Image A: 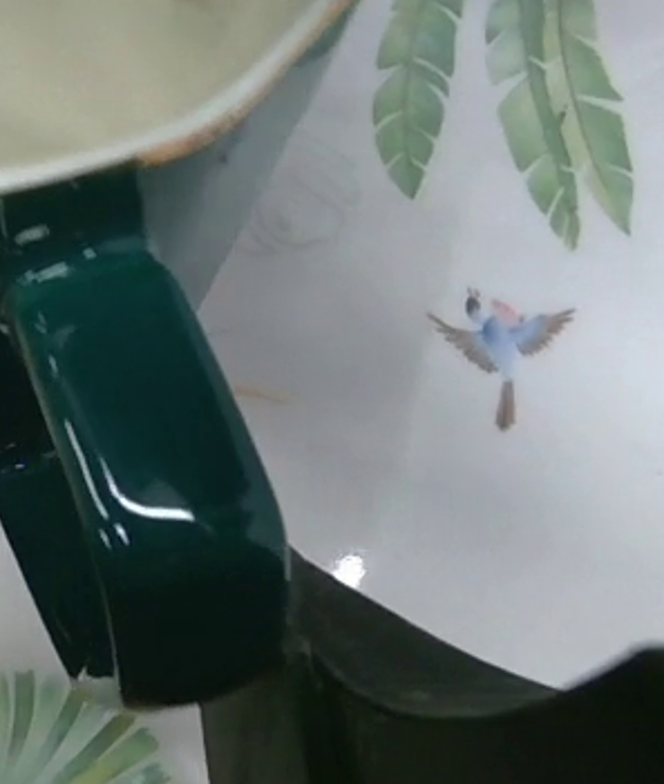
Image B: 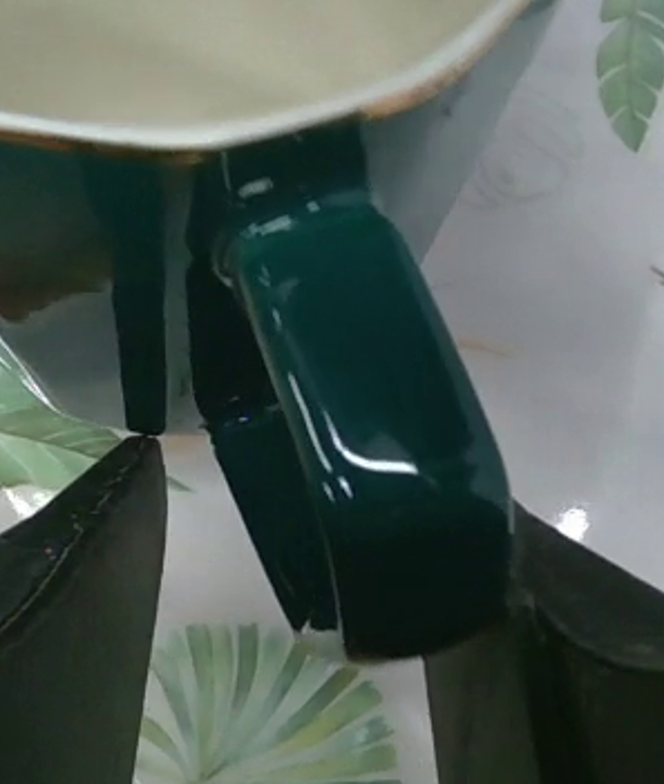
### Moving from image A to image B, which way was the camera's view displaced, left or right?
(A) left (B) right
(A) left

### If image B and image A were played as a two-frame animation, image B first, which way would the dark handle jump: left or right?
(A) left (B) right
(A) left

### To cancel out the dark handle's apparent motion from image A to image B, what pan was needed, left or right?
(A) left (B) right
(B) right

